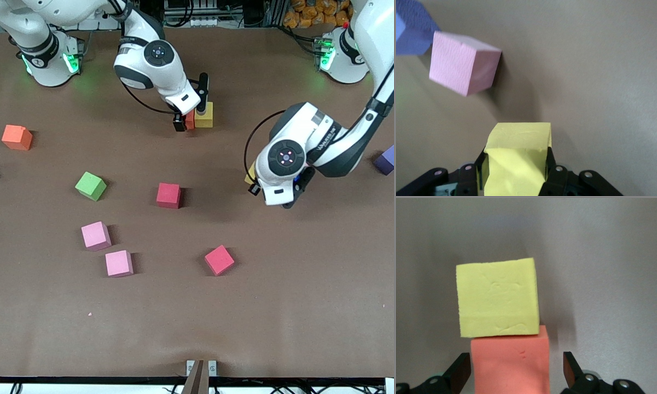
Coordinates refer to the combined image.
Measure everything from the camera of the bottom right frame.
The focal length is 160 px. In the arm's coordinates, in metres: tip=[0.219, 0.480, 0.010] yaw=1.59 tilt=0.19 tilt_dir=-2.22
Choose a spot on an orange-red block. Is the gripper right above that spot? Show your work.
Orange-red block: at (512, 365)
Going straight down, the gripper lands at: (516, 354)
Error right in the image ~ 0.005 m (measured in the arm's xy plane; from this camera angle, the point appears left of the landing spot)
Error up in the image ~ 0.005 m (measured in the arm's xy plane; from this camera angle, the point appears below the landing spot)
Image right, in the arm's axes = (cos(yaw), sin(yaw)) = (cos(1.59), sin(1.59)) = (-0.019, 1.000)
Image up, in the arm's axes = (-sin(yaw), cos(yaw)) = (-1.000, -0.019)
Move = error right * image right + error up * image up = 0.005 * (-0.019, 1.000) + 0.005 * (-1.000, -0.019) = (-0.005, 0.005) m
Goal = tip + move = (0.219, 0.480) + (-0.005, 0.005) = (0.214, 0.485) m
Distance to move = sqrt((-0.005)**2 + 0.005**2) = 0.007 m
Lined up (within 0.02 m)? 0.007 < 0.02, so yes
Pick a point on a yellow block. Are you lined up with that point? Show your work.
Yellow block: at (497, 298)
Going straight down, the gripper lands at: (516, 354)
Error right in the image ~ -0.006 m
Error up in the image ~ 0.058 m
Image right, in the arm's axes = (cos(yaw), sin(yaw)) = (cos(1.59), sin(1.59)) = (-0.019, 1.000)
Image up, in the arm's axes = (-sin(yaw), cos(yaw)) = (-1.000, -0.019)
Move = error right * image right + error up * image up = -0.006 * (-0.019, 1.000) + 0.058 * (-1.000, -0.019) = (-0.058, -0.007) m
Goal = tip + move = (0.219, 0.480) + (-0.058, -0.007) = (0.161, 0.473) m
Distance to move = sqrt((-0.058)**2 + (-0.007)**2) = 0.058 m
Lined up (within 0.02 m)? 0.058 >= 0.02, so no
